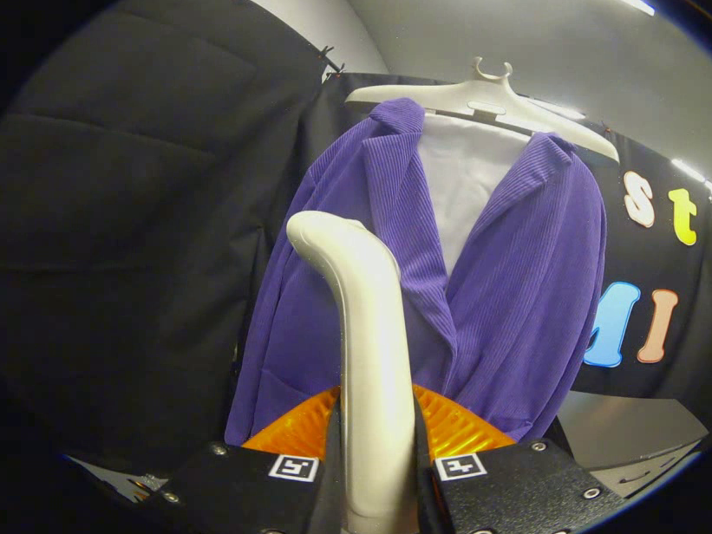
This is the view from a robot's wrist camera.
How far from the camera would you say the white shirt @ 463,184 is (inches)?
10.5

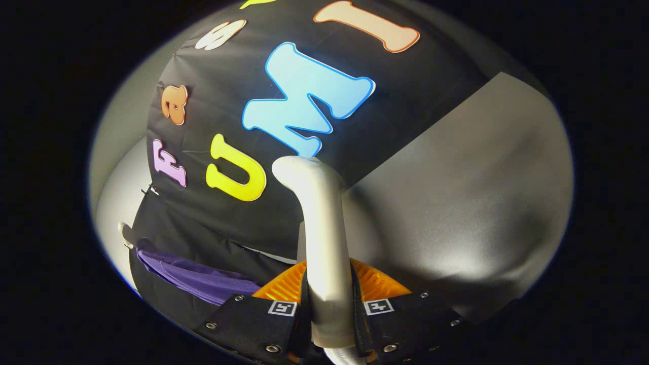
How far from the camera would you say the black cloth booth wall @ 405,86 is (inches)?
12.2

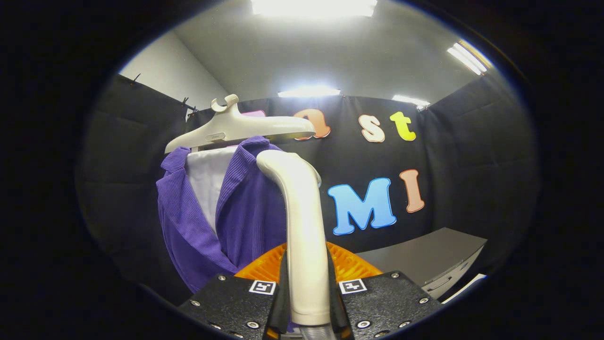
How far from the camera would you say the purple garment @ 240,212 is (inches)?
8.7

